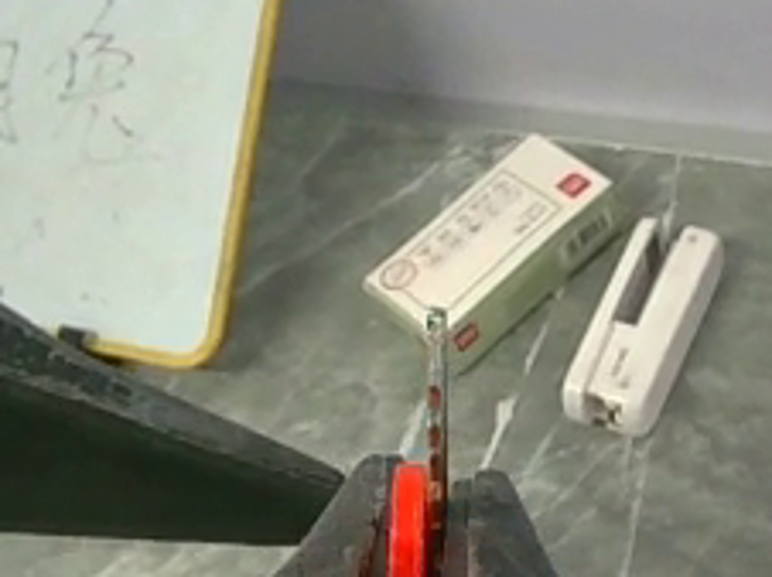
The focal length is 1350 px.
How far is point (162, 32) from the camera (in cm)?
64.0
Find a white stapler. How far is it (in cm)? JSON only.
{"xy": [660, 288], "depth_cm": 58.5}
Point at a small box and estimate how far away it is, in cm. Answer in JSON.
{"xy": [531, 220], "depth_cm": 61.4}
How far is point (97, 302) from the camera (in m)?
0.646
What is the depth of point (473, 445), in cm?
59.4
